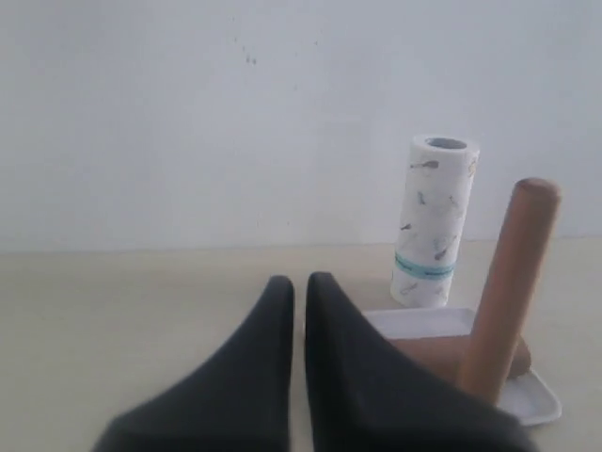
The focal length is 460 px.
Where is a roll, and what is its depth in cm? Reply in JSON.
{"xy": [442, 165], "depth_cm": 56.2}
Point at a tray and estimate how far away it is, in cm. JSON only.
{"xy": [528, 397], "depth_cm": 52.9}
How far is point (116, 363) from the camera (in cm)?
53.7
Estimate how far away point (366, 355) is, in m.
0.077
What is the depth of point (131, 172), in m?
0.703
